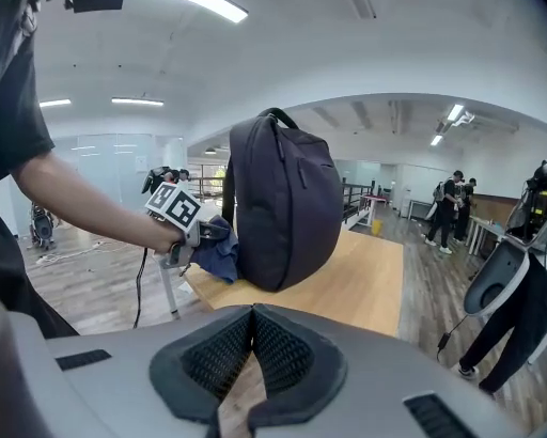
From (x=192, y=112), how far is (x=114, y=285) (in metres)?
5.097

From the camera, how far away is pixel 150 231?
23.8 cm

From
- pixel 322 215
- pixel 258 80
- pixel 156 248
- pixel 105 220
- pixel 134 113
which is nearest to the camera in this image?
pixel 105 220

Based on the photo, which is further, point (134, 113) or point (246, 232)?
point (134, 113)

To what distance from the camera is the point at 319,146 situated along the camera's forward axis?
43.8 cm

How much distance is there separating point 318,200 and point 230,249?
228 millimetres

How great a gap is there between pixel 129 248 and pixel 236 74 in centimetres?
395.6

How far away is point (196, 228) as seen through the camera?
11.28 inches

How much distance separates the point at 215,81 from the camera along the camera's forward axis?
10.323 feet

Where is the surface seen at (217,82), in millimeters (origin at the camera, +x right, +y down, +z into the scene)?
(-1272, -3368, 3149)

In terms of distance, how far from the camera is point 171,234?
264 mm

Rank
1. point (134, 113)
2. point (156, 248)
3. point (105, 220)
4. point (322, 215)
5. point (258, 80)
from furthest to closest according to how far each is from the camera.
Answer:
point (134, 113) → point (258, 80) → point (322, 215) → point (156, 248) → point (105, 220)

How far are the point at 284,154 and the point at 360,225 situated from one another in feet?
13.296

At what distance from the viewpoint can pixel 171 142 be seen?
4419mm

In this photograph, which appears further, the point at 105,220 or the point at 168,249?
the point at 168,249

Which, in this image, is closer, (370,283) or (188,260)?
(188,260)

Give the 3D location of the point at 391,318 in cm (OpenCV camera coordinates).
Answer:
(25.9, 20.9, 27.8)

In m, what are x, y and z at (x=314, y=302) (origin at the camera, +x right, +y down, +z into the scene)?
(0.093, 0.182, 0.329)

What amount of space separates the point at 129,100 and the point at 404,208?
8.627 metres

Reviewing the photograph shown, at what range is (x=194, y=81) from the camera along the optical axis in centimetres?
304.4

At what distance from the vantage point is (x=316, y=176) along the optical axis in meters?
0.318

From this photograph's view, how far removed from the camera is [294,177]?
0.290m

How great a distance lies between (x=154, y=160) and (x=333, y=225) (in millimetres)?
5679
